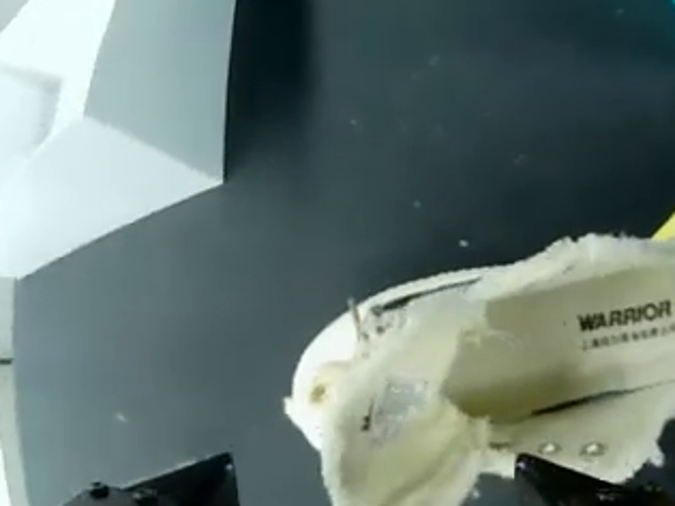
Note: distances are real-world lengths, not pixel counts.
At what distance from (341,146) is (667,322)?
236 mm

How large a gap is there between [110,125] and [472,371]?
10.18 inches

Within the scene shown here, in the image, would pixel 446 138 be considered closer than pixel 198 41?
Yes

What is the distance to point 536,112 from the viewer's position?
0.260 m

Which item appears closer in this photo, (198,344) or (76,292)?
(198,344)

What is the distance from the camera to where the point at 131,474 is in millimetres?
345

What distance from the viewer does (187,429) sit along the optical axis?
324 mm

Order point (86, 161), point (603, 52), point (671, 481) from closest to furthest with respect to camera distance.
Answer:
1. point (671, 481)
2. point (603, 52)
3. point (86, 161)

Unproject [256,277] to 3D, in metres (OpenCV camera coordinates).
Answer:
(-0.058, 0.017, 0.322)

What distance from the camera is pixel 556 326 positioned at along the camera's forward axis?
212mm

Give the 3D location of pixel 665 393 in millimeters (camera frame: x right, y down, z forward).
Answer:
(151, 61, 161)

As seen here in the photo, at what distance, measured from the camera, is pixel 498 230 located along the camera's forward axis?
0.256m

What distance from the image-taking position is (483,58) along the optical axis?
0.283m

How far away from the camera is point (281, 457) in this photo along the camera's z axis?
0.935ft

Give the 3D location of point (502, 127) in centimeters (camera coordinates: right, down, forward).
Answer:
(10.3, -8.2, 26.9)

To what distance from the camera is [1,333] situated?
982 millimetres

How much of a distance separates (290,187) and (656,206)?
0.805ft

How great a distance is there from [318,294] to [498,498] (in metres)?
0.172

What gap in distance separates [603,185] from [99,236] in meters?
0.437

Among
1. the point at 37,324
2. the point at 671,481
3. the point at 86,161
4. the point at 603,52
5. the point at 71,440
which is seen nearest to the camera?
the point at 671,481

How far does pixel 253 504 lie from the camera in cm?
28.7

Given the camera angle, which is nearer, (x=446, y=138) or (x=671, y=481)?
(x=671, y=481)

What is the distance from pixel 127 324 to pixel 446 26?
0.360 meters
